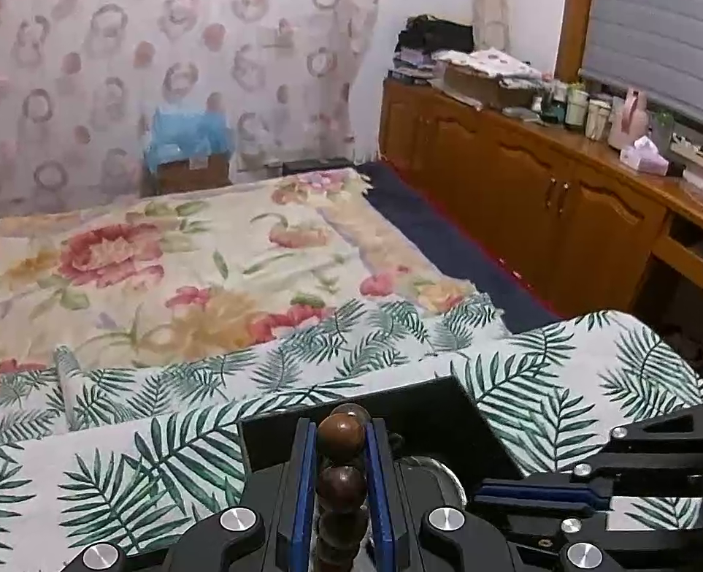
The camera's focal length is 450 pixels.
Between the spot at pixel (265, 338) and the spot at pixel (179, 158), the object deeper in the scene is the spot at pixel (179, 158).
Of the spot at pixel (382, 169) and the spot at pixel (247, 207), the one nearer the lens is the spot at pixel (247, 207).
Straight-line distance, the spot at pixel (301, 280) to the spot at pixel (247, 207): 38 centimeters.
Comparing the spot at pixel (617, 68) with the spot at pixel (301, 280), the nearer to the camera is the spot at pixel (301, 280).
